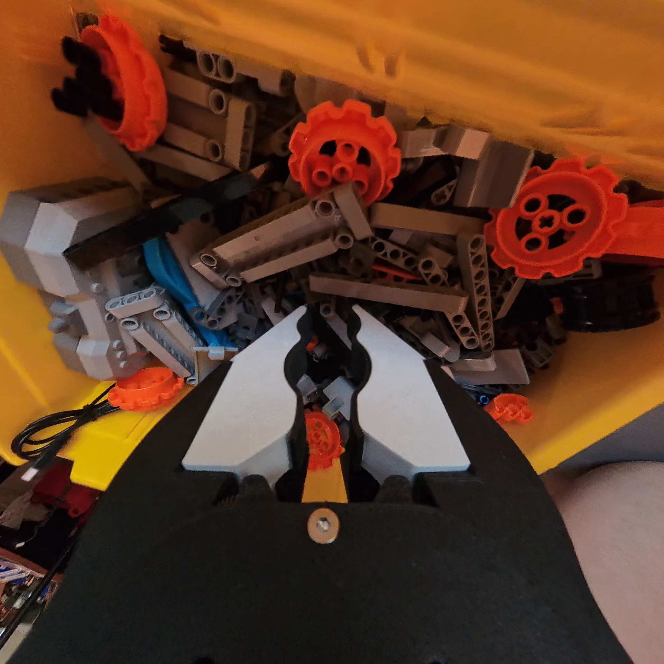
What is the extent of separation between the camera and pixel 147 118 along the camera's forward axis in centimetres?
10.5

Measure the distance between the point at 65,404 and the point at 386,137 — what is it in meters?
0.23

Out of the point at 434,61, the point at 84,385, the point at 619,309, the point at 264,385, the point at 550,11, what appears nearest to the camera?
the point at 550,11

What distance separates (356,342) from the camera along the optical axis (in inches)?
4.11

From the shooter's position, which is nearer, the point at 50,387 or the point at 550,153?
the point at 550,153

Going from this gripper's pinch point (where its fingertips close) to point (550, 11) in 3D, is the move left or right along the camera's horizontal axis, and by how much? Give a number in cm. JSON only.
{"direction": "right", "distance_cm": 2.6}

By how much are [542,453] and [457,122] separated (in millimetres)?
164

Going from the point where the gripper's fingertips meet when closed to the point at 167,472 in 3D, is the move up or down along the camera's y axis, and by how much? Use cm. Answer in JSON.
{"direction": "down", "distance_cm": 4.6}

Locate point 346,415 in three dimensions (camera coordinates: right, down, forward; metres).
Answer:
(0.009, 0.049, 0.163)

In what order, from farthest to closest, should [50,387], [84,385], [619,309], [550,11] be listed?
[84,385] > [50,387] > [619,309] > [550,11]

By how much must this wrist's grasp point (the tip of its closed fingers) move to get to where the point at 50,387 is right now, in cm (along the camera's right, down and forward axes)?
(-15.8, 4.6, 0.5)

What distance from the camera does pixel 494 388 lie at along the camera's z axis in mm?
168

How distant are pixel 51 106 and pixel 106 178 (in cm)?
2.8

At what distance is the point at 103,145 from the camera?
120 mm

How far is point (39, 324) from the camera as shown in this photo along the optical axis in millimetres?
140

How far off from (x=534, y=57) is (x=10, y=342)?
20.8 centimetres

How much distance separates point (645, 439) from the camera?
19.9 centimetres

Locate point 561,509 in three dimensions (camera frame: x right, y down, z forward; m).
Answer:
(0.183, 0.141, 0.222)

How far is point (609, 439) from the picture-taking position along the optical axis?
0.677 ft

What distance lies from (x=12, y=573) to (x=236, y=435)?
11.089 feet

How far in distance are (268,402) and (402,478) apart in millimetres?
40

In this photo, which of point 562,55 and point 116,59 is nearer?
point 562,55

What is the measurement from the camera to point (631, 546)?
0.18 m

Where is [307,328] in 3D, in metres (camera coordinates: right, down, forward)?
(-0.011, -0.002, 0.128)

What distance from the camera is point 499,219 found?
0.10 meters

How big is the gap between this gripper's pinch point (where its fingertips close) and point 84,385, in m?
0.17
